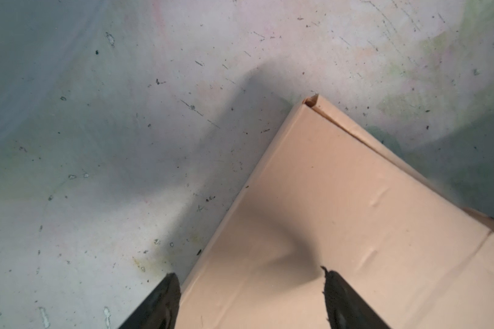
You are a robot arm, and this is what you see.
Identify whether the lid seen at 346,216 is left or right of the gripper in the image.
Looks like right.

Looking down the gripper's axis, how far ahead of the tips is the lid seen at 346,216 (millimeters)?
About 15 mm, forward only.

